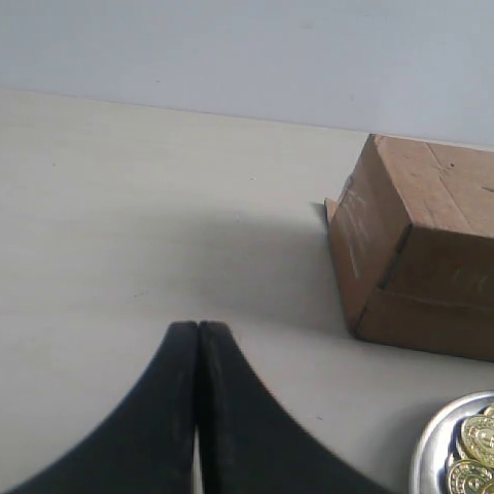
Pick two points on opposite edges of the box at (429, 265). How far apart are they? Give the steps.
True size ≈ 16.4 cm
Opposite edges: (417, 349), (448, 145)
Size in the image = √((448 − 417)² + (349 − 145)²) = 206 px
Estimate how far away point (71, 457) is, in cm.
6.6
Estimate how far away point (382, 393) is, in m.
0.334
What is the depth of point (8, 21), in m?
0.605
